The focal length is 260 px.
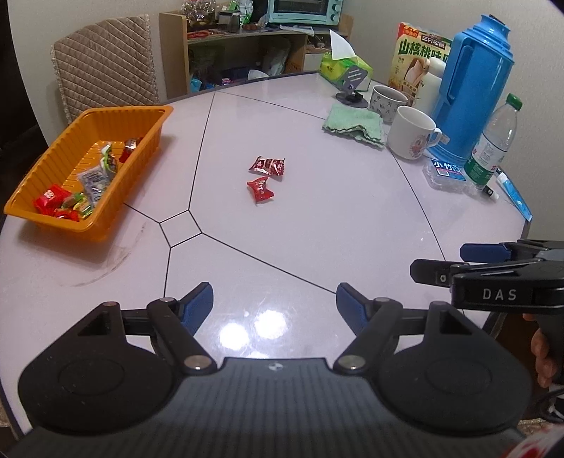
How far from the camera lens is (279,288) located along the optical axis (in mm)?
289

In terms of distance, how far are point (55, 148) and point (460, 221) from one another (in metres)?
0.724

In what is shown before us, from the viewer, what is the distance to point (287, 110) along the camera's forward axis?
1.773 ft

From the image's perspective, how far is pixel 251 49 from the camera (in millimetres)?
1275

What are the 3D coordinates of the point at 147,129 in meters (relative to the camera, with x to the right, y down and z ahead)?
(-0.231, -0.169, 0.415)

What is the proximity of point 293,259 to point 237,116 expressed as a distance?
33.9 centimetres

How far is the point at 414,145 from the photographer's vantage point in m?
0.428

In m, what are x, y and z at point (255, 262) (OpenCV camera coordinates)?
(-0.023, 0.047, 0.306)

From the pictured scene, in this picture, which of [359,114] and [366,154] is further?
[359,114]

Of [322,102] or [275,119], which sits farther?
[322,102]

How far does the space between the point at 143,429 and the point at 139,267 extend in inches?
11.29

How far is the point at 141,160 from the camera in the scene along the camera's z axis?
0.360m

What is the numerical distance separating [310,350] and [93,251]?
298mm

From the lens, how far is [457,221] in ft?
1.242

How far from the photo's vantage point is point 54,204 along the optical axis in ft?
1.004

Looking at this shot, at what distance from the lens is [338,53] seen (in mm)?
595

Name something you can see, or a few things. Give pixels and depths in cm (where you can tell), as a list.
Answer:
- orange basket (141,148): 32.1 cm
- water bottle (492,148)
- folded green cloth (354,123): 47.6 cm
- blue thermos jug (472,85): 34.3 cm
- smaller packet (260,190): 35.5 cm
- small clear box (445,174)

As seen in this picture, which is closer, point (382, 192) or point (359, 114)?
point (382, 192)
